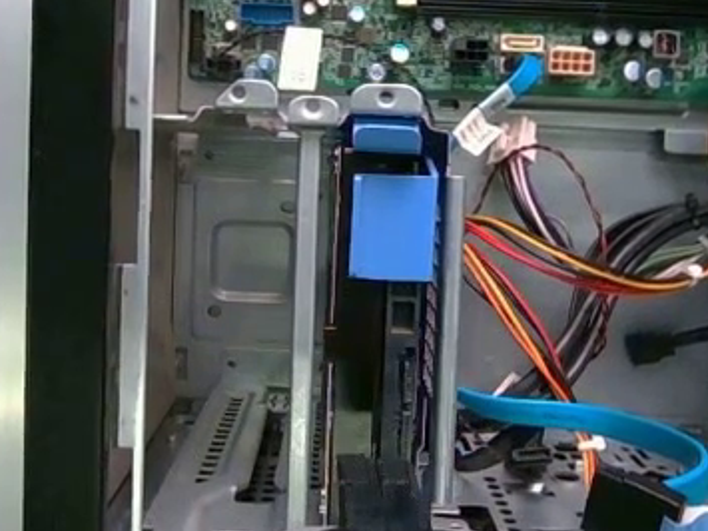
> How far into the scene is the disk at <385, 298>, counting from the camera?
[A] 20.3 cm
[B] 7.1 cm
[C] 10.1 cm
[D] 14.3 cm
[A] 20.3 cm
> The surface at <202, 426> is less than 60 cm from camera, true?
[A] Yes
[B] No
[A] Yes
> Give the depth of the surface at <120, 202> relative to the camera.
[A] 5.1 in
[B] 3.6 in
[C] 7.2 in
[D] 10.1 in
[C] 7.2 in
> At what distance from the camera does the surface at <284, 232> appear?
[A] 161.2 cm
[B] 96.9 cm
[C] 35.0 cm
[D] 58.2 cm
[C] 35.0 cm
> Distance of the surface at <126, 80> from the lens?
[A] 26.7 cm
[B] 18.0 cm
[B] 18.0 cm
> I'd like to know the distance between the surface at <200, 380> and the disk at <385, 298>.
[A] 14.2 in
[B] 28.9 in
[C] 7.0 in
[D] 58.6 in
[C] 7.0 in
